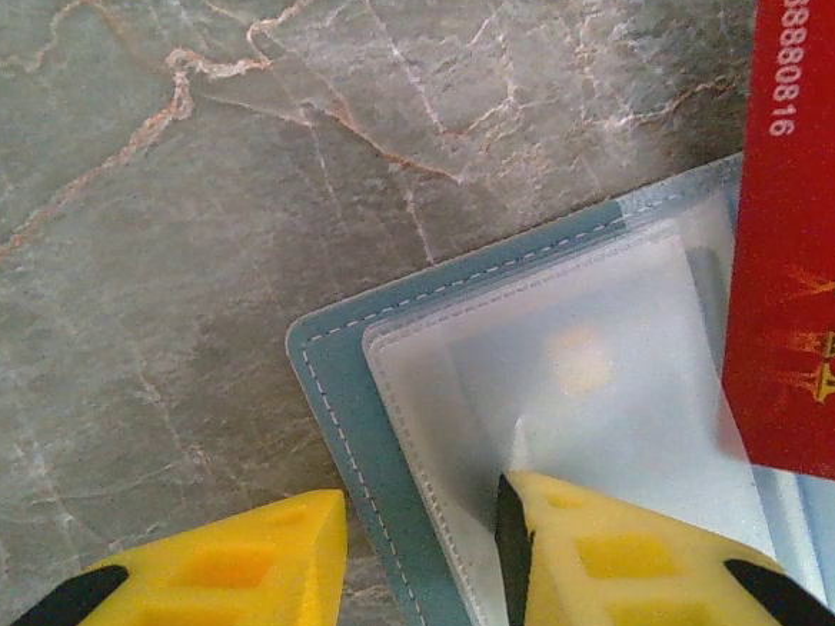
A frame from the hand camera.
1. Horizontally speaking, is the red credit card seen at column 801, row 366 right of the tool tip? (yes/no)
yes
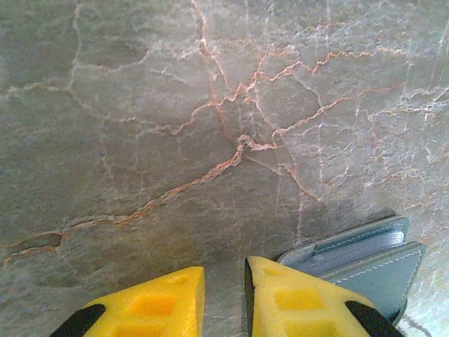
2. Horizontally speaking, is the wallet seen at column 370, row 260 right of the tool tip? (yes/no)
yes
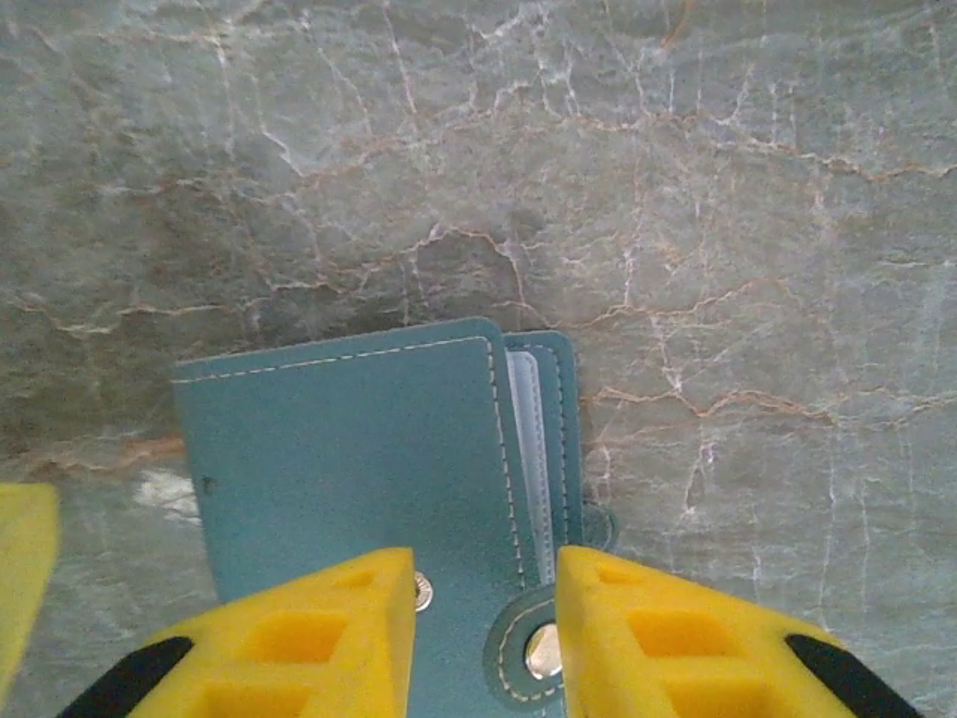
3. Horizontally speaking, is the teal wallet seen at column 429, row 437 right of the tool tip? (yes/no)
no
